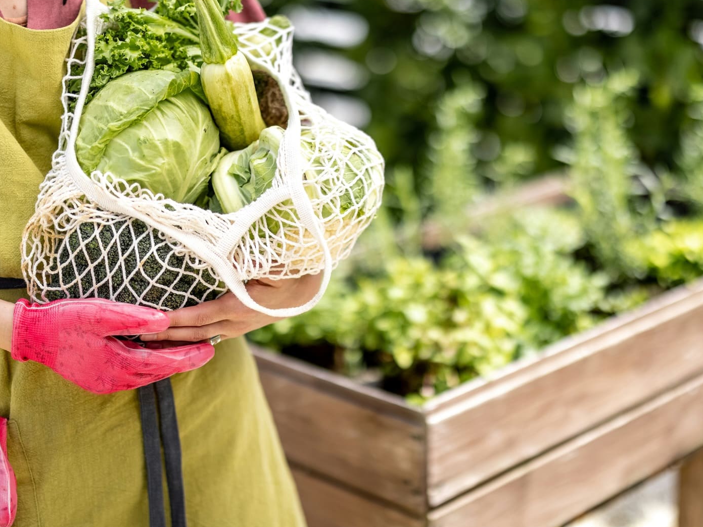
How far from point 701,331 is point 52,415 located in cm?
158

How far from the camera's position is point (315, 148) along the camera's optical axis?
1257 mm

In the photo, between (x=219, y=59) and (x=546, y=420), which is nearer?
(x=219, y=59)

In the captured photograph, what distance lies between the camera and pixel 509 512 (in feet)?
6.58

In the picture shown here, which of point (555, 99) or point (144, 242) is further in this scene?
point (555, 99)

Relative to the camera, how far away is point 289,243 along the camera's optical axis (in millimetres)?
1182

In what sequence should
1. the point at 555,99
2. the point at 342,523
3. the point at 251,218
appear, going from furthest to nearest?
the point at 555,99 > the point at 342,523 > the point at 251,218

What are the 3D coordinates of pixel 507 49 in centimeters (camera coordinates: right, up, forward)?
(60, 83, 394)

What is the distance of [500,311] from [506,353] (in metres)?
0.13

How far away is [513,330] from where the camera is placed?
2.25 m

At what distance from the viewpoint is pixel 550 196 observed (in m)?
3.16

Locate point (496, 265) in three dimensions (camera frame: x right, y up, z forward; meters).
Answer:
(0.36, 0.00, 2.52)

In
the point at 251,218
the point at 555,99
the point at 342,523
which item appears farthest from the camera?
the point at 555,99

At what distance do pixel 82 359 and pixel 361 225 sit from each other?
40cm

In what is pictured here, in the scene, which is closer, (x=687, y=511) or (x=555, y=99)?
(x=687, y=511)

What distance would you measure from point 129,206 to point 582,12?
299cm

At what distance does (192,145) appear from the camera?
123 centimetres

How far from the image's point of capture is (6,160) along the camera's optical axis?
48.5 inches

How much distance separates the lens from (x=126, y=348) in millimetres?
1175

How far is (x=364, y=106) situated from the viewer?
14.7 ft

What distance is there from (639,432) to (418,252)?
2.66 ft

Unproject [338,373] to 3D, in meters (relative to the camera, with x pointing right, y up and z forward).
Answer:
(-0.03, -0.25, 2.30)

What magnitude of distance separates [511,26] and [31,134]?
3.04m
